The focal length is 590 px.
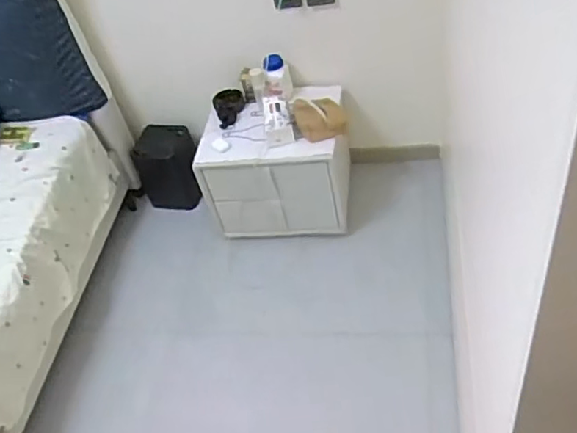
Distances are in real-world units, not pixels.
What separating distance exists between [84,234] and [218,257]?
443 mm

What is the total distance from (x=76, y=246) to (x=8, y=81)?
0.547 m

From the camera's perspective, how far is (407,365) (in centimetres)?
169.7

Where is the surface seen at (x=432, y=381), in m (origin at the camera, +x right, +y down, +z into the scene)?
(0.403, 0.460, 1.638)

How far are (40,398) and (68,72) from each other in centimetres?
99.4

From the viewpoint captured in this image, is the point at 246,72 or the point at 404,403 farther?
the point at 246,72

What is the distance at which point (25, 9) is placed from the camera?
5.664 feet

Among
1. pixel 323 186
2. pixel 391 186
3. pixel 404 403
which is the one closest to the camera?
pixel 404 403

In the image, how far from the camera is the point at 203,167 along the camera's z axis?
182.8cm

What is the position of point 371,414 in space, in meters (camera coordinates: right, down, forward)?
(0.235, 0.557, 1.654)

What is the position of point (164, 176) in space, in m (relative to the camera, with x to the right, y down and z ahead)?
(-0.452, -0.145, 2.132)

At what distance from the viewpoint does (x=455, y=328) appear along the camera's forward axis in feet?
5.522

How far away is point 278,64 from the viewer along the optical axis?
1.840 meters

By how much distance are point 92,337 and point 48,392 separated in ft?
0.682

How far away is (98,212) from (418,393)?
1.173 metres

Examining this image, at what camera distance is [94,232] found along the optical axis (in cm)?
195.4

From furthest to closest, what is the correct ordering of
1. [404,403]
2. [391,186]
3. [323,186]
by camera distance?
[391,186] → [323,186] → [404,403]

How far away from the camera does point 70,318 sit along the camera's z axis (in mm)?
1807

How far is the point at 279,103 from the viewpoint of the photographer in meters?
1.804

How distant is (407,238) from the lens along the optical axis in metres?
1.896

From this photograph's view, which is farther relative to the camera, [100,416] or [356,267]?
[356,267]

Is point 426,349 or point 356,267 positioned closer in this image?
point 426,349

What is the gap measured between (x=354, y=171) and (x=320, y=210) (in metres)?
0.405
